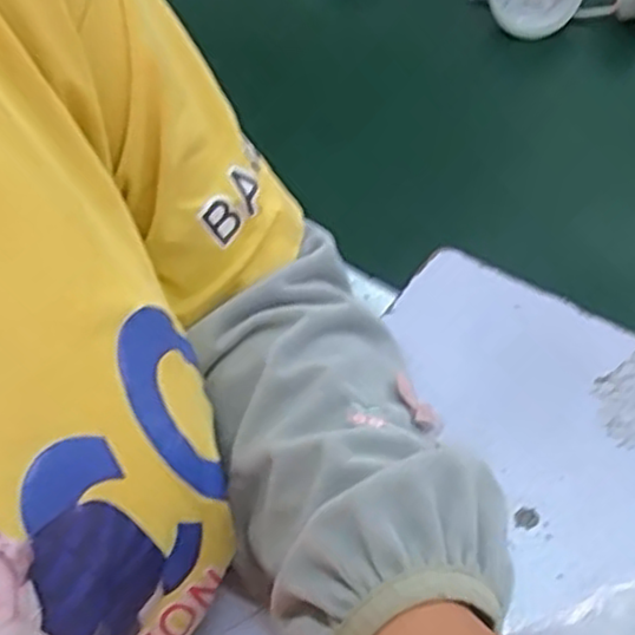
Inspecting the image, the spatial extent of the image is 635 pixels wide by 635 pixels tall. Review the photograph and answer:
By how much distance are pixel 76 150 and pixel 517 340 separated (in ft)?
0.788

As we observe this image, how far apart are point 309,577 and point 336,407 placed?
0.078 m

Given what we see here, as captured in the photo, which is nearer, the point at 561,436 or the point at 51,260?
the point at 51,260

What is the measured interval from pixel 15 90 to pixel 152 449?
113mm

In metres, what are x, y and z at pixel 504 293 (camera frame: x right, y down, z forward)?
(0.102, -0.013, 0.428)

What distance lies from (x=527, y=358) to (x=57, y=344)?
24.5 cm

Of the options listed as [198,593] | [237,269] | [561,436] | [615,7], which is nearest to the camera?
[198,593]

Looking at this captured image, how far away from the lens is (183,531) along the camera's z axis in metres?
0.286

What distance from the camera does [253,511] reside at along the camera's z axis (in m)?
0.301

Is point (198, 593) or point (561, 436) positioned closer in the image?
point (198, 593)

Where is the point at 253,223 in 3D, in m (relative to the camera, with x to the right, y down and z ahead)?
(-0.025, -0.037, 0.342)

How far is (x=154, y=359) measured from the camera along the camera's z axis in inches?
10.94

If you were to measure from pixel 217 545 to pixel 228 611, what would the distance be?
0.200ft

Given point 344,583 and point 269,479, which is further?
point 269,479

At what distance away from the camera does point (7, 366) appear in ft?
0.782

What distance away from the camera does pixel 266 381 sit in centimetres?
31.0

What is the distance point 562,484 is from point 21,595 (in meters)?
0.240

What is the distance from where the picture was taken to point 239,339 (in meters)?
0.335

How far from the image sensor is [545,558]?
337mm

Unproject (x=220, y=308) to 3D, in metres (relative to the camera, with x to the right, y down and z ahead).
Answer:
(-0.039, -0.002, 0.339)

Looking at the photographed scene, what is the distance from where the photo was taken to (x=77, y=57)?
26.9 cm

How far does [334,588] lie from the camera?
237 millimetres

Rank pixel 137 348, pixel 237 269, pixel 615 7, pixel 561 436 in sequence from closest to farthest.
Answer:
pixel 137 348
pixel 237 269
pixel 561 436
pixel 615 7
